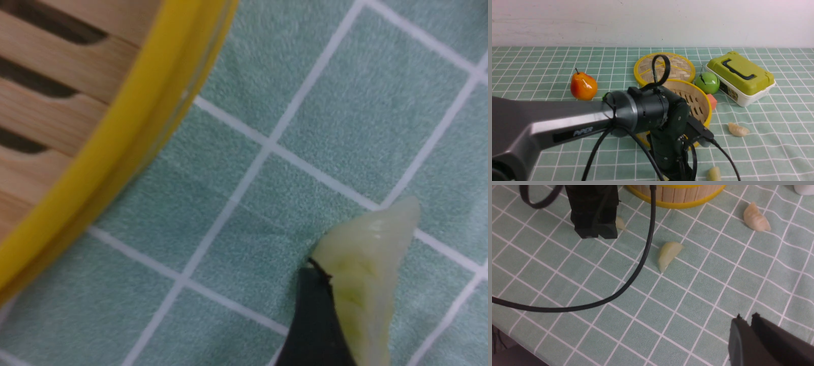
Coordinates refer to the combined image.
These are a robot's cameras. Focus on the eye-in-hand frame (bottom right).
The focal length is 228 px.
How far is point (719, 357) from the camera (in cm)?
32.9
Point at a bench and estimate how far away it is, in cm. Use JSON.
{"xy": [708, 285], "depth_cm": 36.2}
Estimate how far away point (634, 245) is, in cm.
38.2
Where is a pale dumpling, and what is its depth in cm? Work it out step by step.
Pixel: (755, 220)
Endpoints: (746, 208), (763, 231)
Size in pixels = sqrt((763 - 746)^2 + (231 - 208)^2) = 29 px
True size ≈ 4.8 cm
Depth = focal length * true size / size in pixels = 228 * 4.8 / 29 = 37.7 cm
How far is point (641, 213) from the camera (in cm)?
40.2
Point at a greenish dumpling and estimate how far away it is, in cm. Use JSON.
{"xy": [668, 255], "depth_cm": 35.7}
